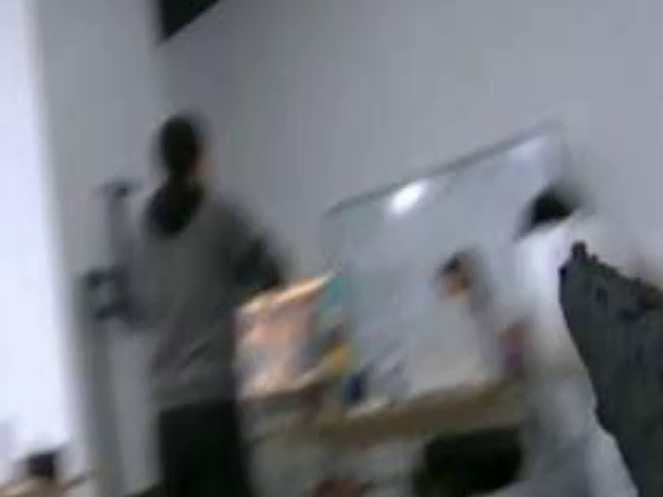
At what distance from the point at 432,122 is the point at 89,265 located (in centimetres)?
213.8

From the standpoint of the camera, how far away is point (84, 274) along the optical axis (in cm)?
407.0

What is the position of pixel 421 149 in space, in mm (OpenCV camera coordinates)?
(510, -443, 4883)

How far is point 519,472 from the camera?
115.25 inches

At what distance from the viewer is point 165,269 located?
104.90 inches

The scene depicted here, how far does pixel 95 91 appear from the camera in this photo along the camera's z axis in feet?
14.51

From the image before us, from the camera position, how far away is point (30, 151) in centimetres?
410.4

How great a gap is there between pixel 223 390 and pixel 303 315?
721 millimetres

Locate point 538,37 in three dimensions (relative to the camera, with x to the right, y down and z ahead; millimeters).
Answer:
(1078, -849, 4485)

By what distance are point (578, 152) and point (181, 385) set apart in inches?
102.19

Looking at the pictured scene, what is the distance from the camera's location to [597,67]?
14.151 feet

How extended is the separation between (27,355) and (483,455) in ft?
8.27

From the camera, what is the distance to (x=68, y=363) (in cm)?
394.2

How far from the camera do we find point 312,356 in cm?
321.9

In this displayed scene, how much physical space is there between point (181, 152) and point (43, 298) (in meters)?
1.73

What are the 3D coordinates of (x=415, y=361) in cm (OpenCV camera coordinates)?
(28.0, 30.6, 284.2)

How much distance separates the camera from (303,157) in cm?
539.1

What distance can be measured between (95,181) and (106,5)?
906 millimetres
